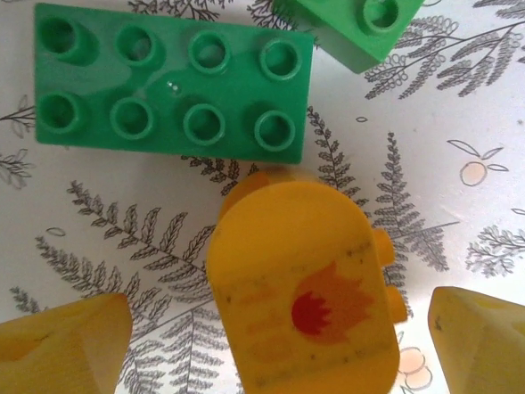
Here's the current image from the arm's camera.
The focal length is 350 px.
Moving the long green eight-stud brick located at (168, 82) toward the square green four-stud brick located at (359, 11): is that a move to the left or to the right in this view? right
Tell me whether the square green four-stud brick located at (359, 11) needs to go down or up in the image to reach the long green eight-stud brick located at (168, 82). down
